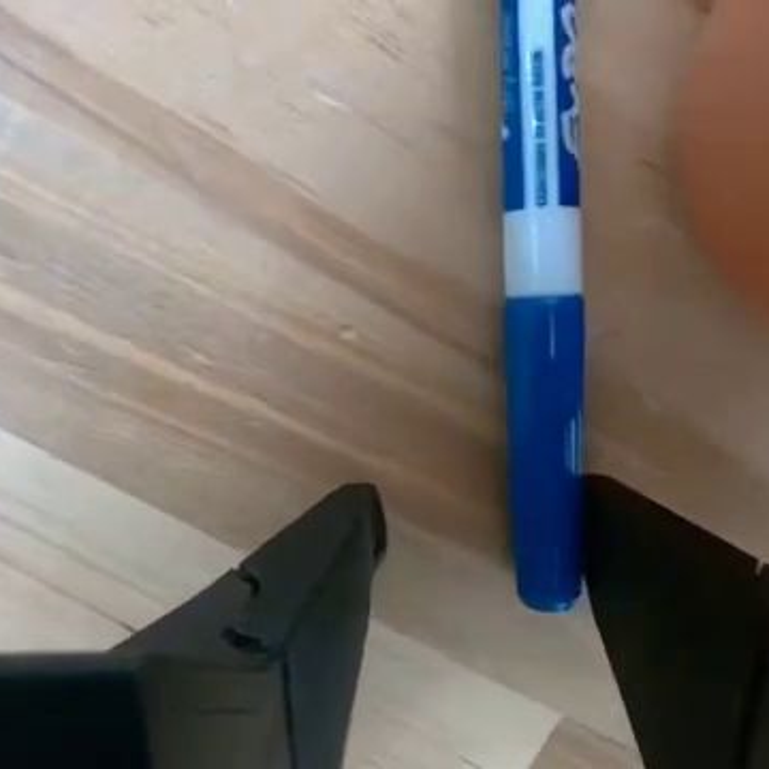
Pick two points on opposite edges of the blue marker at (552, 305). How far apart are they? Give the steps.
Actual size ≈ 1.1 cm
Edges: (504, 306), (583, 305)
Apparent size = √((583 − 504)² + (306 − 305)²) = 79 px
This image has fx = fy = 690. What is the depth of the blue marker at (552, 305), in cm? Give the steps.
Depth = focal length × actual size ÷ apparent size = 690 × 1.1 ÷ 79 = 9.6 cm
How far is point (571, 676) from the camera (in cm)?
11.8
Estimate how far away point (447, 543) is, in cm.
11.3
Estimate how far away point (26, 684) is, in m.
0.035
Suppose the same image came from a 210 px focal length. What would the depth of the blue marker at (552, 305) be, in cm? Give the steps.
Depth = focal length × actual size ÷ apparent size = 210 × 1.1 ÷ 79 = 2.9 cm
